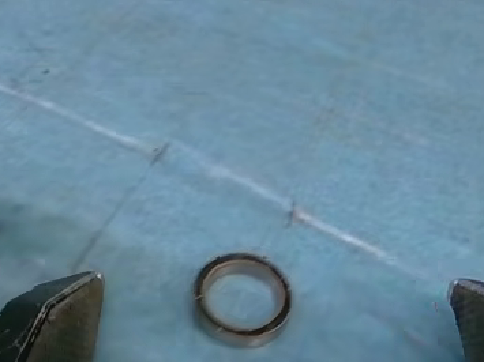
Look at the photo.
How wide is the round grey metal disc assembly seen at (256, 267) where the fingers would close on it? [m] Round it. Reply in plain English. Answer: That'd be about 0.02 m.
From the camera, how far is the round grey metal disc assembly seen at (256, 267)? [m] Round it. Reply in plain English. Answer: Approximately 0.11 m.
